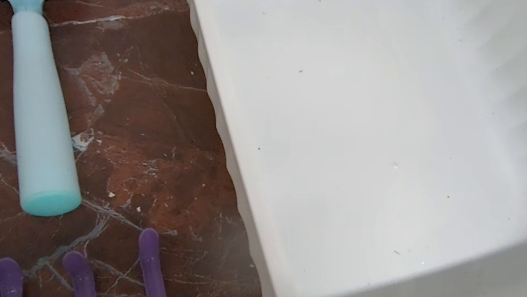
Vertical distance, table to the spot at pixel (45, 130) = 2.1 cm
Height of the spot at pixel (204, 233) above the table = 0.0 cm
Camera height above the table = 19.8 cm
